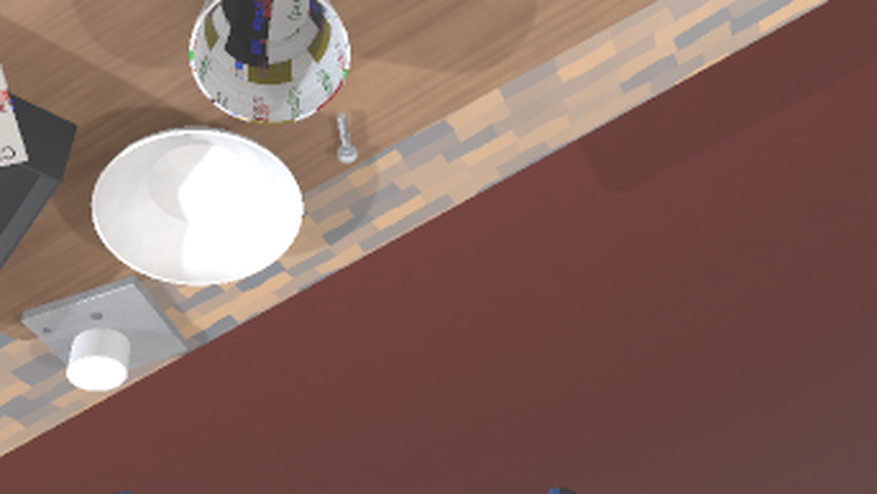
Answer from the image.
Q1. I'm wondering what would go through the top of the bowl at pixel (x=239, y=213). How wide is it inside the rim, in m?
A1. Around 0.11 m

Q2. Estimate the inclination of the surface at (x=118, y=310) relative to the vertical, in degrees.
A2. Around 90°

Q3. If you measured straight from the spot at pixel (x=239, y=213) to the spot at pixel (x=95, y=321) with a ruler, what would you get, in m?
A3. Around 0.13 m

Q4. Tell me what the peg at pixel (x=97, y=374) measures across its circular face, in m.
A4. Around 0.04 m

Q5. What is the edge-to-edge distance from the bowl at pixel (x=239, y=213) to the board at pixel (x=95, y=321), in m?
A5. Around 0.04 m

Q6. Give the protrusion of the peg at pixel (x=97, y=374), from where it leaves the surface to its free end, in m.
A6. Around 0.02 m

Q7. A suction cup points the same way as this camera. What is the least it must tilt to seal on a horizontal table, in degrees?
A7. Around 46°

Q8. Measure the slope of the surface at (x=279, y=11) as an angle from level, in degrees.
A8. Around 0°

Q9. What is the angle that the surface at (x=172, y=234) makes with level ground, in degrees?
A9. Around 34°

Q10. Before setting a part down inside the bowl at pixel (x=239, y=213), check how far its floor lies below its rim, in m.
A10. Around 0.03 m

